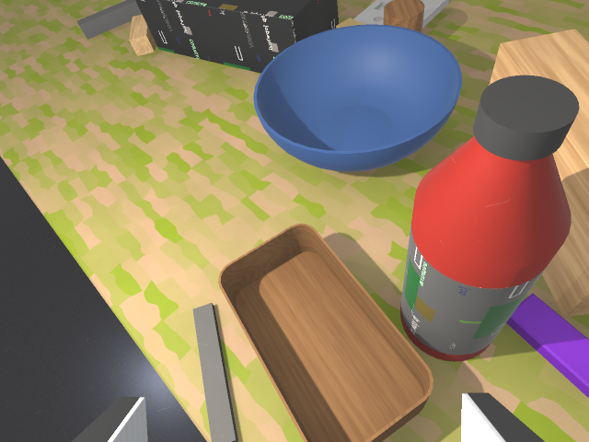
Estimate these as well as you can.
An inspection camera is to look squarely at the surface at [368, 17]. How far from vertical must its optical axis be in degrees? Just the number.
0
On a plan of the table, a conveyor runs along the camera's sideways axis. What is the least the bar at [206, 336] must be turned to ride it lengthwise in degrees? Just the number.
73
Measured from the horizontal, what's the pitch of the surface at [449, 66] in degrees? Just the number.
80
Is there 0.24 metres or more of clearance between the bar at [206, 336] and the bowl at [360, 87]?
no
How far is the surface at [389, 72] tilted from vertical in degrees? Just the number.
44
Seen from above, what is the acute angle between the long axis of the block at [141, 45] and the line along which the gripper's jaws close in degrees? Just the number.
80
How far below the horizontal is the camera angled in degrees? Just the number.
53
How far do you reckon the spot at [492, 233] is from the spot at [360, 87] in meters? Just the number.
0.32
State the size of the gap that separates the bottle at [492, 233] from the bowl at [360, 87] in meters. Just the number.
0.08
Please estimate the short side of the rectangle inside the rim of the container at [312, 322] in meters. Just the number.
0.08
